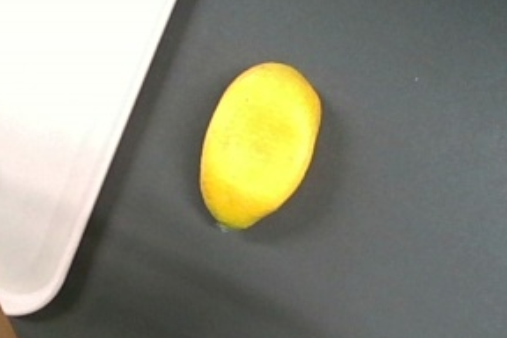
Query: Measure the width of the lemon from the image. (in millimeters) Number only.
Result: 52
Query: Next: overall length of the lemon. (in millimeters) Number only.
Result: 85
